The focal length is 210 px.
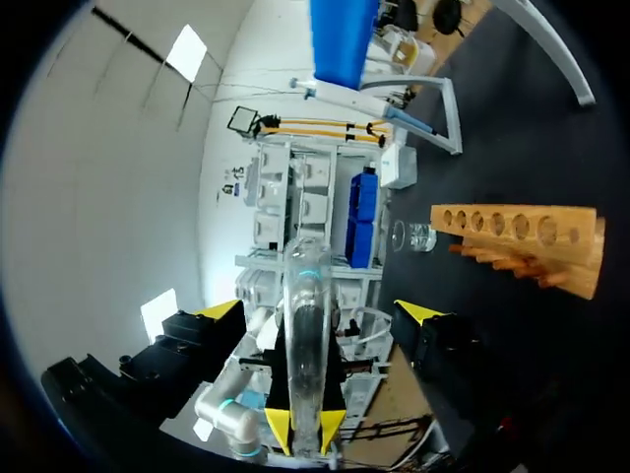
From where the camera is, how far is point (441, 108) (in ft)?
1.096

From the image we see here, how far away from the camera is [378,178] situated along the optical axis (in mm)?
1736

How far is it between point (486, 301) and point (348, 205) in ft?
7.178

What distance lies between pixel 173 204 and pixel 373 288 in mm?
2423

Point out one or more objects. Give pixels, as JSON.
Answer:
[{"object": "glass beaker", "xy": [413, 237]}]

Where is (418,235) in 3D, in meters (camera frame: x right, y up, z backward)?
(0.201, -0.009, -0.386)

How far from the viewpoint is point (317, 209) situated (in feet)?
5.813

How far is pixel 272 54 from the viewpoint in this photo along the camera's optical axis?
7.017ft

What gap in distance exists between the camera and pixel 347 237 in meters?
2.308

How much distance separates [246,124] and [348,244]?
157.9cm

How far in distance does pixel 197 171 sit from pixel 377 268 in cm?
243.0

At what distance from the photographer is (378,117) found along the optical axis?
261 mm

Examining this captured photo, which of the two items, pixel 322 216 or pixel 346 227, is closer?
pixel 322 216

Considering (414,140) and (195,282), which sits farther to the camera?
(195,282)

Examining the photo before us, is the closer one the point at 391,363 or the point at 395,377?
the point at 395,377

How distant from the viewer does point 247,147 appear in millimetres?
2303

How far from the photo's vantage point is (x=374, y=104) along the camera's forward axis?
0.809 feet

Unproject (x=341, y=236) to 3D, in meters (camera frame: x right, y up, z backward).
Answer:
(0.252, -0.076, -2.399)
